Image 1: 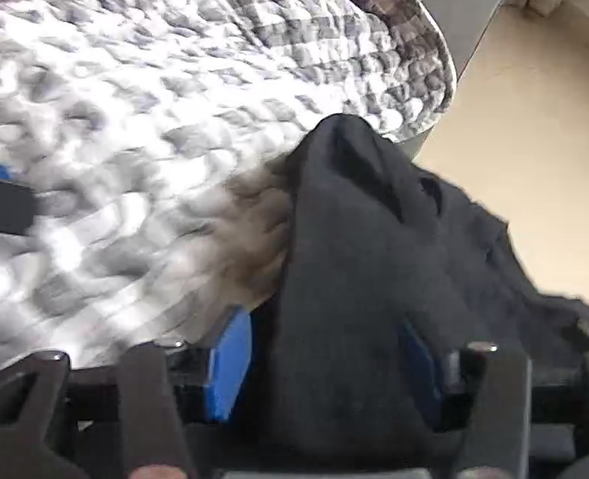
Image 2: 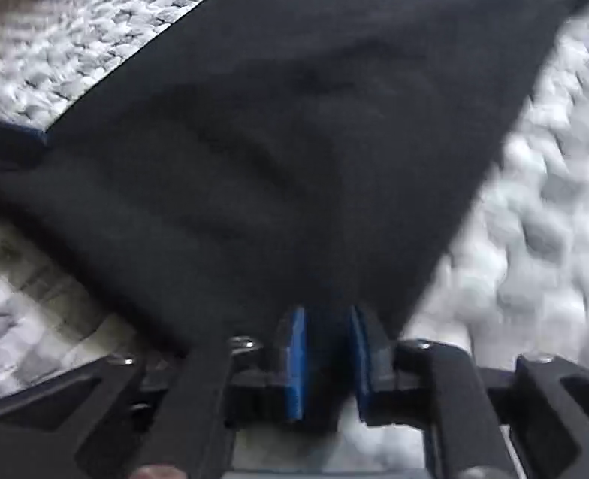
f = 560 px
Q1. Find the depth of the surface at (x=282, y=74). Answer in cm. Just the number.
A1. 26.4

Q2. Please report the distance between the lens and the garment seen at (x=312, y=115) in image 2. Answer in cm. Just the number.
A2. 23.8

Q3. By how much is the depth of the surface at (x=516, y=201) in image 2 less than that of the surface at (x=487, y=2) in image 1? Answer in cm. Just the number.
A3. 33.1

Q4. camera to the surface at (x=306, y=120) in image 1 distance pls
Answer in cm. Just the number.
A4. 29.3

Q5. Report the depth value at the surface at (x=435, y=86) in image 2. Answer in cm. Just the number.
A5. 23.5

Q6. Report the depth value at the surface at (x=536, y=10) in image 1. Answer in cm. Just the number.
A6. 164.1

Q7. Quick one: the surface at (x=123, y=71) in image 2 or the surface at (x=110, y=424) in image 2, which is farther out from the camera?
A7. surface at (x=123, y=71) in image 2

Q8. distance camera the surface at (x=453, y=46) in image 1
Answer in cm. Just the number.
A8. 54.7

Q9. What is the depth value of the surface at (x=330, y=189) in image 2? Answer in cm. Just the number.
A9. 20.4

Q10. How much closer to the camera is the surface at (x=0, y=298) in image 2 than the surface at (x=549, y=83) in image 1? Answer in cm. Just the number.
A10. 115.0

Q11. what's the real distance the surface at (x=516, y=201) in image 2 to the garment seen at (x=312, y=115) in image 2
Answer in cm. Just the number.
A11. 9.5

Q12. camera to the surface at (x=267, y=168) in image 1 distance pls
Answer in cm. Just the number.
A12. 25.6

